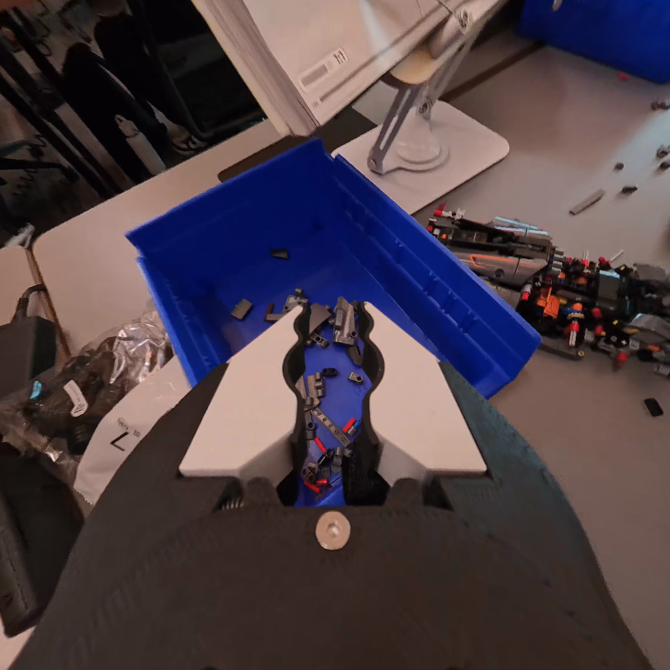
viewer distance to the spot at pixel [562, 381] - 0.274 m.
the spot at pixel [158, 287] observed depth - 0.236 m.
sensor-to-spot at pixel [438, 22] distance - 0.210 m.
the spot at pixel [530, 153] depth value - 0.400 m.
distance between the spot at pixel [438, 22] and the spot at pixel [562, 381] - 0.321 m.
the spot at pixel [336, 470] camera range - 0.252 m.
